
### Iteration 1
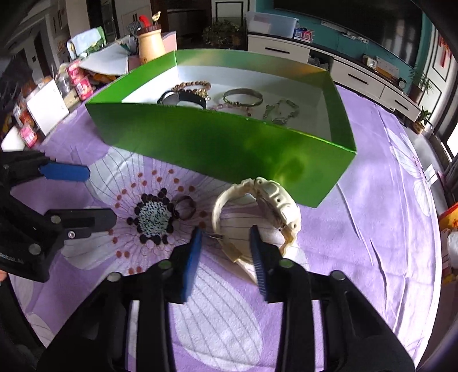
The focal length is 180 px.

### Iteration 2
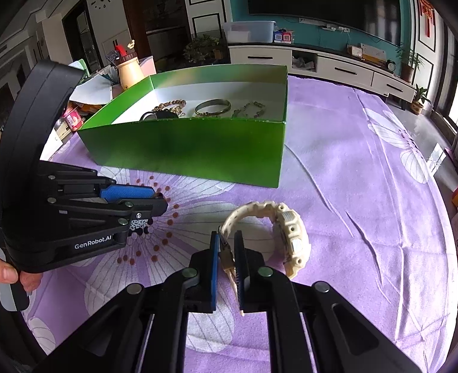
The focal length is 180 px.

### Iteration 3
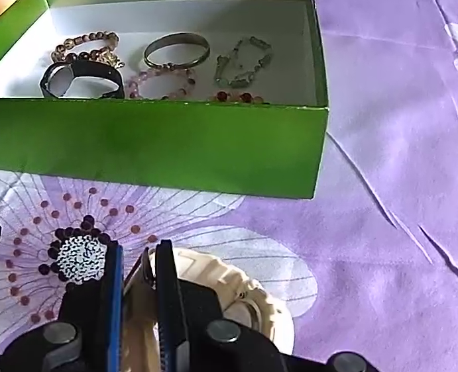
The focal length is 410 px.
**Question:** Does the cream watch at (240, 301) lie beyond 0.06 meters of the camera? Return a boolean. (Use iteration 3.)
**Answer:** True

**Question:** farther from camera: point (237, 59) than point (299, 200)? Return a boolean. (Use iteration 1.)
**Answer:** True

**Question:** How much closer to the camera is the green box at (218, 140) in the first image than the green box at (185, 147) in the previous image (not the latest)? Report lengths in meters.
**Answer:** 0.039

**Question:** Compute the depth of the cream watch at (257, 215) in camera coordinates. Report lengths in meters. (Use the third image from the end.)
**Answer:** 0.147

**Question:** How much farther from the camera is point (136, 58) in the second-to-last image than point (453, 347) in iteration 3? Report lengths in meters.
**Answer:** 0.157

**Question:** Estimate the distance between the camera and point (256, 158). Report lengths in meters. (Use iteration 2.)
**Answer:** 0.153

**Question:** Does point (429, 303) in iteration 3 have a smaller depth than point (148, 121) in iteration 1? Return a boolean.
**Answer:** False

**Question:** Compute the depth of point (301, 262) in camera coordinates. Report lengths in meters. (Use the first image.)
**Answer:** 0.122

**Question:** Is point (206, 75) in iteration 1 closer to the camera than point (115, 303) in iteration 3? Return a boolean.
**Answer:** False

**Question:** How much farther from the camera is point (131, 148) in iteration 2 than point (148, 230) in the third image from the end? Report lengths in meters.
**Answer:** 0.048

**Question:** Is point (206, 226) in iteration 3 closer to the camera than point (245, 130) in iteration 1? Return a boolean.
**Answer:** False

